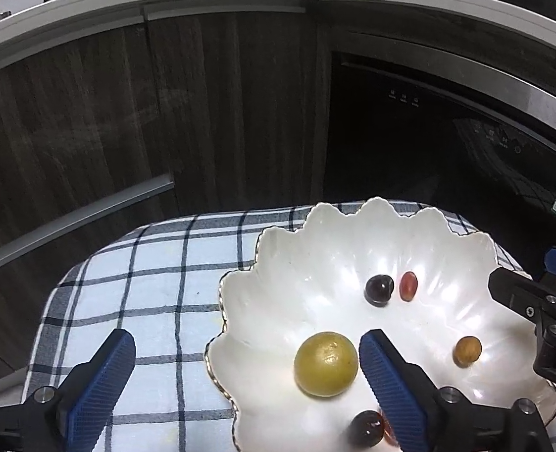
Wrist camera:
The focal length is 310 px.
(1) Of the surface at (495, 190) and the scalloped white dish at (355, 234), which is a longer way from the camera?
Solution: the surface at (495, 190)
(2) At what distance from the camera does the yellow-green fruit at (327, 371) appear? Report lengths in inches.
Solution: That's 7.4 inches.
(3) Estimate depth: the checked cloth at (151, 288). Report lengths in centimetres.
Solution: 29.0 centimetres.
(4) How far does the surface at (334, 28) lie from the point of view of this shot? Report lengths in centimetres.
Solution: It's 58.2 centimetres away.
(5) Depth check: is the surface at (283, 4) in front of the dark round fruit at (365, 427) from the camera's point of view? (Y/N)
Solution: N
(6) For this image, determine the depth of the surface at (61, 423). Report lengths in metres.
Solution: Looks like 0.050 metres.
